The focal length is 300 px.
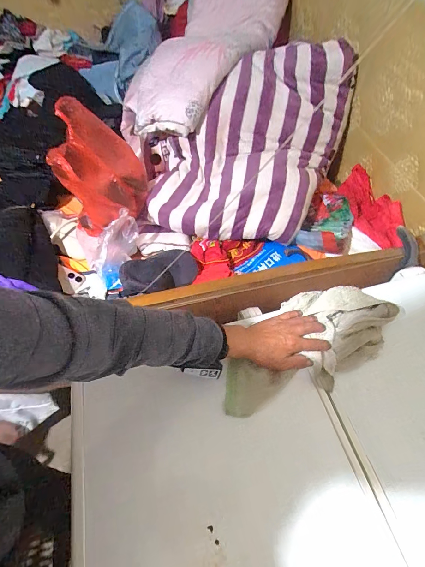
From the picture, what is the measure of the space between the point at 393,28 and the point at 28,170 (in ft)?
4.834

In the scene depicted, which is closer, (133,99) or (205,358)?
(205,358)

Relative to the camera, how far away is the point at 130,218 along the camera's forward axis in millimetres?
889

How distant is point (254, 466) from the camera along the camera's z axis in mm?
708

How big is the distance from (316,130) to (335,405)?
0.927m

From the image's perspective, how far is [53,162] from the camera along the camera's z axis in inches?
28.91

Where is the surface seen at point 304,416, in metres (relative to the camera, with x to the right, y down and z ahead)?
(0.212, 0.308, 0.695)

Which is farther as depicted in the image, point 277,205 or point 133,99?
point 133,99

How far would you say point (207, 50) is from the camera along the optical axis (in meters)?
1.096

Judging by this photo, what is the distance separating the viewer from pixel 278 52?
1.093 m

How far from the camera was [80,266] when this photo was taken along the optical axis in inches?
40.66

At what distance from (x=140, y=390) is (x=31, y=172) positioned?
960 millimetres

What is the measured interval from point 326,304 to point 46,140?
1222 mm

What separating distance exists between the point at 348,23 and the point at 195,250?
3.305 feet

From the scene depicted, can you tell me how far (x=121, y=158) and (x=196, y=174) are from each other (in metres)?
0.251

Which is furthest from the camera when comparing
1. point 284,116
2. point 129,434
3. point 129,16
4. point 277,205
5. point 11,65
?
point 129,16

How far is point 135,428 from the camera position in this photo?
738 millimetres

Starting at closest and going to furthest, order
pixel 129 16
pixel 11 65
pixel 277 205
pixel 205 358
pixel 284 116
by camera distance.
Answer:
pixel 205 358
pixel 277 205
pixel 284 116
pixel 11 65
pixel 129 16

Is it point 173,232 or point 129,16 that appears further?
point 129,16

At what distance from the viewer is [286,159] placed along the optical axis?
3.415 ft

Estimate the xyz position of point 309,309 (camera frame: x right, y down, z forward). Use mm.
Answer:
(189, 50, 589)

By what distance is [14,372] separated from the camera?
0.838 feet

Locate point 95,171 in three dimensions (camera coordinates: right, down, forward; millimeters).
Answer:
(-375, -358, 973)
